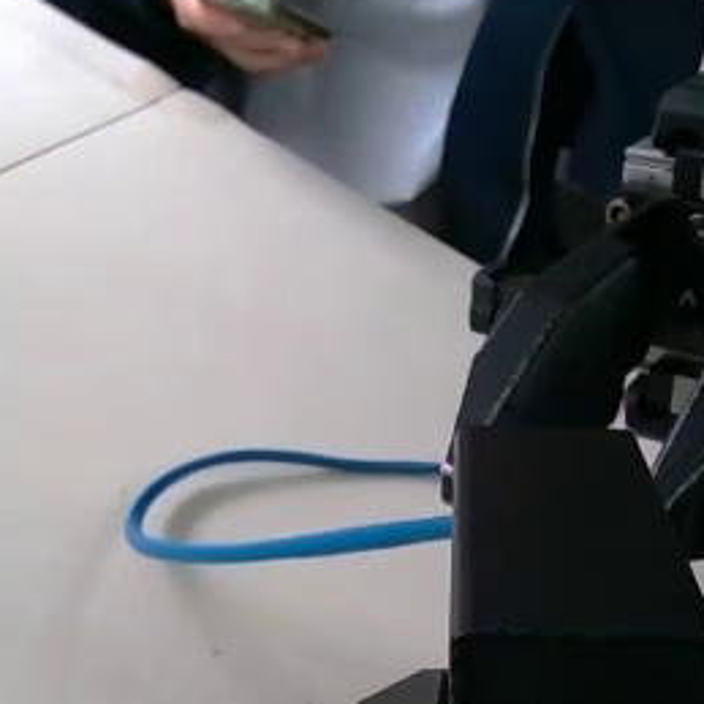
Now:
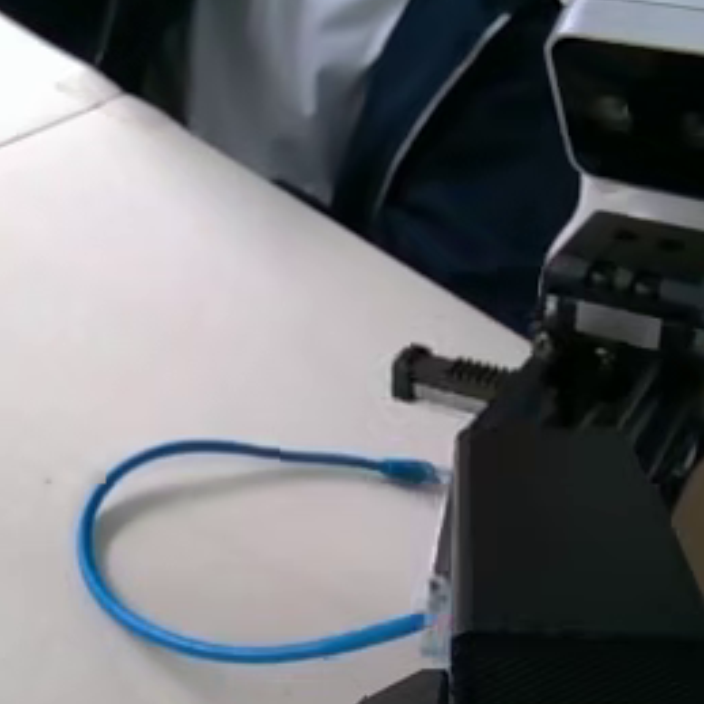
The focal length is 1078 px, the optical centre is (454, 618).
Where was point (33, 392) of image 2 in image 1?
[103, 399]
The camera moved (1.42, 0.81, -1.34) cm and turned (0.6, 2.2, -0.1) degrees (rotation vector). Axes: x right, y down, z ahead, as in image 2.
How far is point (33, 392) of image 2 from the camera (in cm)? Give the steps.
Same point in image 1: (103, 399)
Lens distortion: small
Without the rotation = (103, 399) rotated by (-0.6, -2.2, 0.1) degrees = (58, 407)
Disparity in x = 58 - 33 = 25 px
Pixels from centre = 58 - 454 = -396 px
Depth = (focal length * move right - pixels from centre * move ahead) / disparity = (1078 * 1.42 - (-396) * (-1.34)) / 25 = (1530.76 - 530.64) / 25 = 1000.12 / 25 = 40.0 cm
